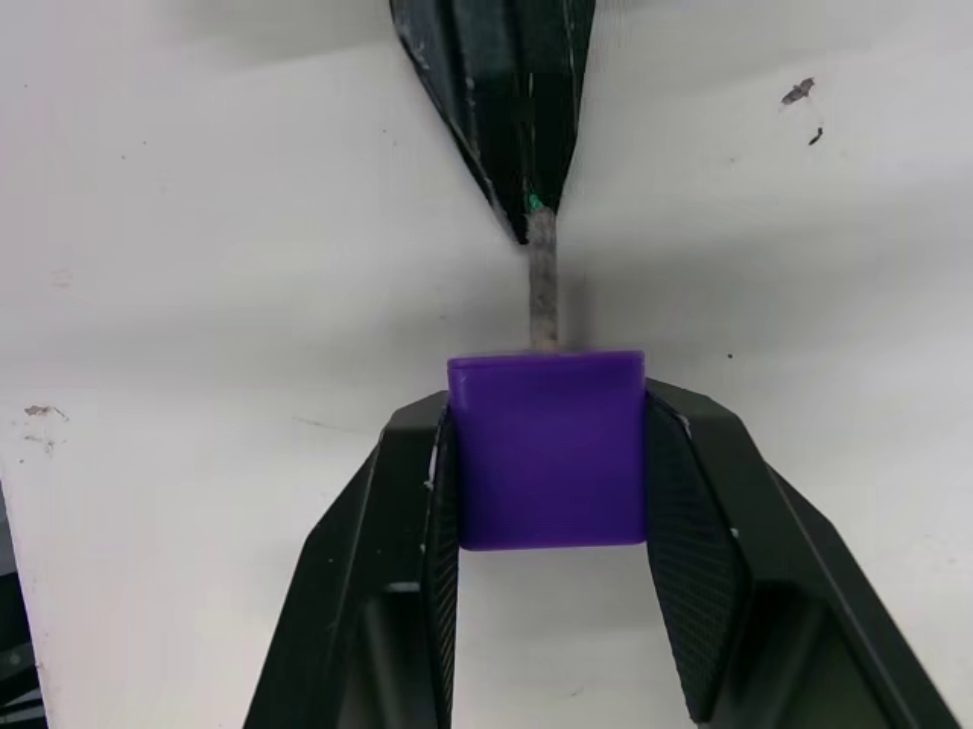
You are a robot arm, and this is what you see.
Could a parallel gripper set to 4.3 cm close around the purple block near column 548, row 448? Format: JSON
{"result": true}

